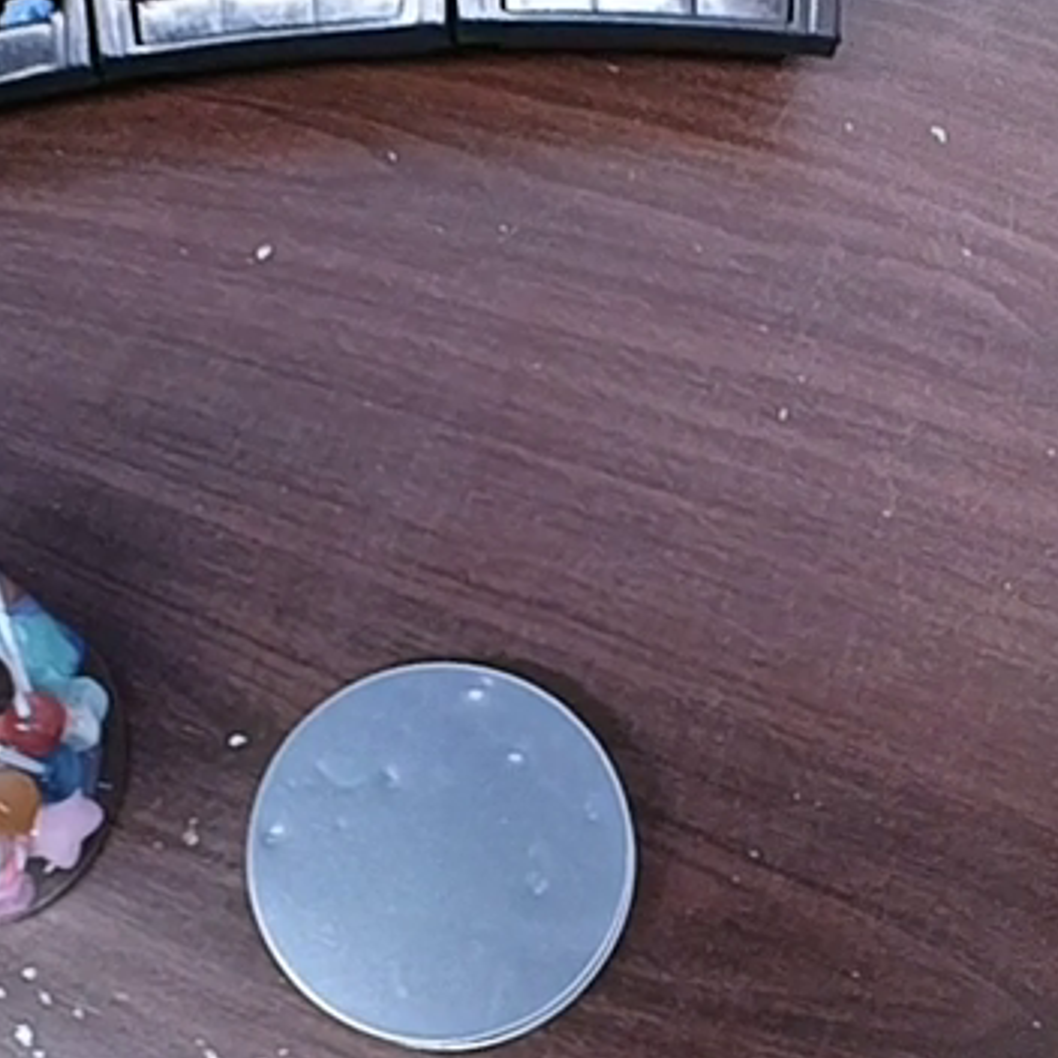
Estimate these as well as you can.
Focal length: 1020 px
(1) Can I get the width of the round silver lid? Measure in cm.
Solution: The round silver lid: about 8.4 cm.
